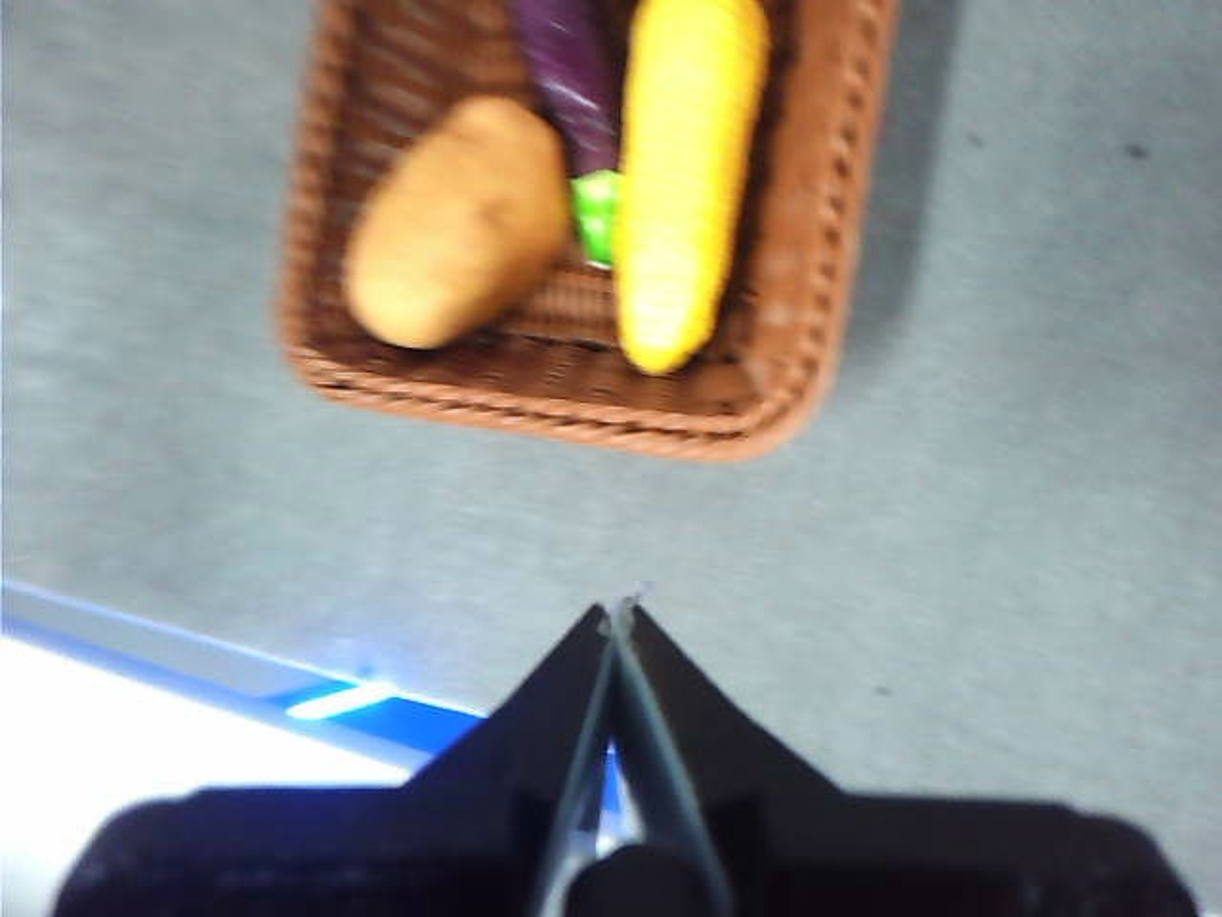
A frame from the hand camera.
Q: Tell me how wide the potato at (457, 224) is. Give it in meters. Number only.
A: 0.061
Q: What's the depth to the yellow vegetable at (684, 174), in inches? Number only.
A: 11.2
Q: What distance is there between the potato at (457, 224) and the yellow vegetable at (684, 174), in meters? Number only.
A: 0.077
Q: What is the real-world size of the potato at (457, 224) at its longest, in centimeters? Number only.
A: 9.3
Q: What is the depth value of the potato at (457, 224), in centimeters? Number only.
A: 28.2
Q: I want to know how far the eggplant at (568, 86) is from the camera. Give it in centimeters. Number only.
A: 29.8
